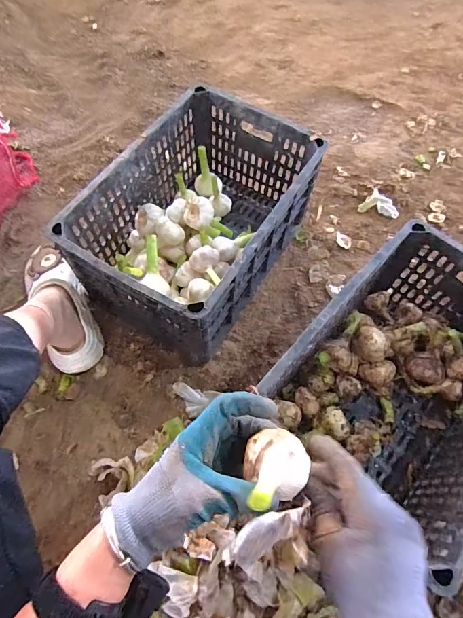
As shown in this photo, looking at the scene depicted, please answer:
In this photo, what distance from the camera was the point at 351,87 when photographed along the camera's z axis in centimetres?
115.8

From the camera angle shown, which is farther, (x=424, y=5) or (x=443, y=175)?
(x=424, y=5)

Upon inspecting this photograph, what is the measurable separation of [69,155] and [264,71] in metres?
0.637

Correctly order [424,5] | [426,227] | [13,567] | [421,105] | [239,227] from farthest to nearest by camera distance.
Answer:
[424,5] > [421,105] > [239,227] > [426,227] > [13,567]

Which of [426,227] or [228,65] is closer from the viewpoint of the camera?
[426,227]

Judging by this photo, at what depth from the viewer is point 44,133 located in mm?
1024

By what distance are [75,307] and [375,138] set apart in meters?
0.905

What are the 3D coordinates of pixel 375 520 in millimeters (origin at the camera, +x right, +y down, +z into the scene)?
(108, 159, 287)

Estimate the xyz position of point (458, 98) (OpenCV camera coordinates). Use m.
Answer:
(0.681, -0.630, 1.144)

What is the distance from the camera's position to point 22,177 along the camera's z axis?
91.1cm

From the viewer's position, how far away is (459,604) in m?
0.602

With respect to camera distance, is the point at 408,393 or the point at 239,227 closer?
the point at 408,393

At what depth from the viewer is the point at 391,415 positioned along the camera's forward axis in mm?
676

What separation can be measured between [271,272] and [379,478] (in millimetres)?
443

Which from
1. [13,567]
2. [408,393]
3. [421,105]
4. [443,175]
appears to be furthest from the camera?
[421,105]

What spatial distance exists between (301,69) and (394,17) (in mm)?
412

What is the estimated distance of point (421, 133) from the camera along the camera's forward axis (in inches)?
41.93

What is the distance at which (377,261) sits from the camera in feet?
1.944

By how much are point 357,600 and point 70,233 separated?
0.615 meters

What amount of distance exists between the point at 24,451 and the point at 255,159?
720mm

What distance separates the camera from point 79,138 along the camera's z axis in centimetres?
101.7

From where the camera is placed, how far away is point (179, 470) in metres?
0.308

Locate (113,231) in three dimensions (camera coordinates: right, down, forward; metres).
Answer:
(-0.231, -0.150, 0.743)
